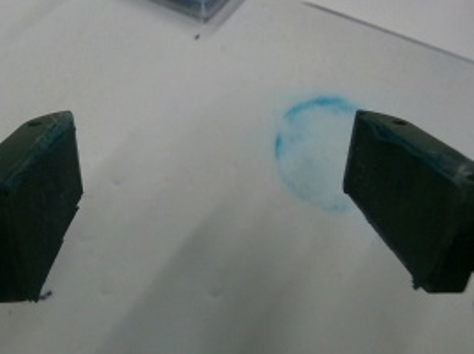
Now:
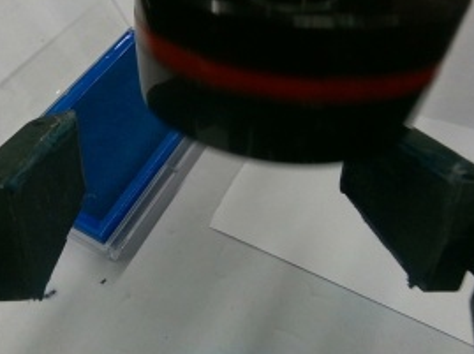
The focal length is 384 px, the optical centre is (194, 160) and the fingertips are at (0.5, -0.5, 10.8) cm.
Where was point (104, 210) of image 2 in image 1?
out of view
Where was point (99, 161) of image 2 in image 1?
out of view
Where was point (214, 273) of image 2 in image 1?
[306, 34]
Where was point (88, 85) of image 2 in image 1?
out of view
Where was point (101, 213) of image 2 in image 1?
out of view
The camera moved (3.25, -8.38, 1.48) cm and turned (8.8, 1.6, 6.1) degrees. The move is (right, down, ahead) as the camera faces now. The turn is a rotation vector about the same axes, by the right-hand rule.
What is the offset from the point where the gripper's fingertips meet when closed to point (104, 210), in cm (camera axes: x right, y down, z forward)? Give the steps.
In image 1: out of view, so can't triangulate
Estimated depth ≈ 17.7 cm
Right of the camera = (x - centre x) · depth / focal length = (104 - 194) · 17.7 / 384 = -4.1 cm
Down from the camera = (y - centre y) · depth / focal length = (210 - 160) · 17.7 / 384 = 2.3 cm
From the fingertips = (right, down, depth) - fingertips = (-4.1, 2.3, 17.7) - (0.5, -0.5, 10.8) = (-4.6, 2.8, 6.9) cm
Would closing now pinch that exact spot? no
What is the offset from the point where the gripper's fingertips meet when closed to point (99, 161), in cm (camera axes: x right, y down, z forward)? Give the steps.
In image 1: out of view, so can't triangulate
Estimated depth ≈ 19.7 cm
Right of the camera = (x - centre x) · depth / focal length = (99 - 194) · 19.7 / 384 = -4.9 cm
Down from the camera = (y - centre y) · depth / focal length = (161 - 160) · 19.7 / 384 = 0.1 cm
From the fingertips = (right, down, depth) - fingertips = (-4.9, 0.1, 19.7) - (0.5, -0.5, 10.8) = (-5.4, 0.6, 8.9) cm
Would closing now pinch that exact spot? no
